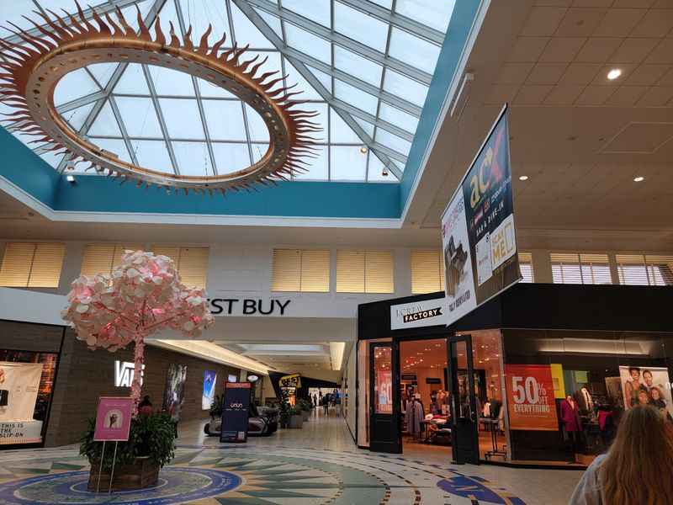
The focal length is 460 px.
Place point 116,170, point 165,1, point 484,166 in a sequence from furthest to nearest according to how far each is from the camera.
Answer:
point 165,1 > point 116,170 > point 484,166

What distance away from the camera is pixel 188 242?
14.6m

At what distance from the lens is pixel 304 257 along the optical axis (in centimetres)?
1454

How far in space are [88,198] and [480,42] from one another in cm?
1178

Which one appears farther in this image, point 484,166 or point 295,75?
point 295,75

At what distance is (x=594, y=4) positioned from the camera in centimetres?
521

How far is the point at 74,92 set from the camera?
446 inches

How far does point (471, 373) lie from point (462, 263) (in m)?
5.20

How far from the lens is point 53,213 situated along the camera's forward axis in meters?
13.2

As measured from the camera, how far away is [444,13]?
716cm

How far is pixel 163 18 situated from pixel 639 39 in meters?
8.88

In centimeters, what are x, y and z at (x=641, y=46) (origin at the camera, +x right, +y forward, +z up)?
(384, 586, 259)

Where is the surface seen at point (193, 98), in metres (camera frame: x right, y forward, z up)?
(-3.70, 12.00, 3.96)

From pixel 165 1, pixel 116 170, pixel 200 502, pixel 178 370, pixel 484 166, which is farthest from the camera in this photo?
pixel 178 370

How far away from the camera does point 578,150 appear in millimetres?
8586

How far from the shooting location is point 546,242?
13.8 metres

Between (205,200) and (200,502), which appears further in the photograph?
(205,200)

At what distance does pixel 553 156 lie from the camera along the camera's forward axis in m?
8.84

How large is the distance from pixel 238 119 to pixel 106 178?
181 inches

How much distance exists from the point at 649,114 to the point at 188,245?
483 inches

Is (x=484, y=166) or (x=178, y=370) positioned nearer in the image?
(x=484, y=166)

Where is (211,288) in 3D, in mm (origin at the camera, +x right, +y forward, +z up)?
(-3776, 14055, -1081)

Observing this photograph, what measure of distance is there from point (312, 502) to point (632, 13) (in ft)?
22.8
